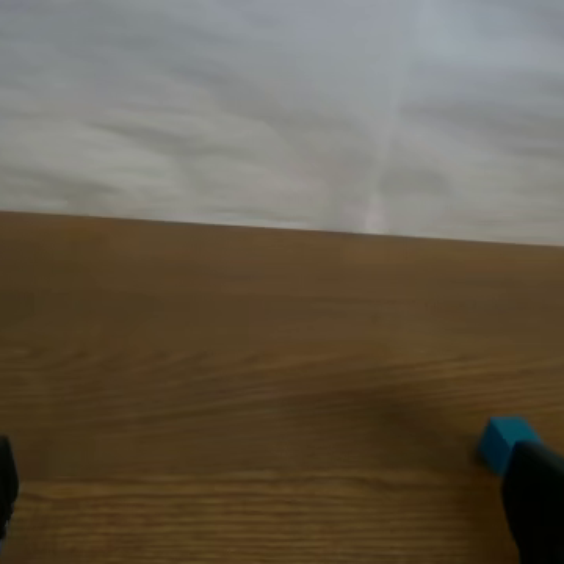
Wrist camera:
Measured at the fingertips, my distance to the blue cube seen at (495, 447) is 11.9 inches.
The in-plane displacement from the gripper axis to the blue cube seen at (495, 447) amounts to 5.9 inches right and 6.9 inches down.
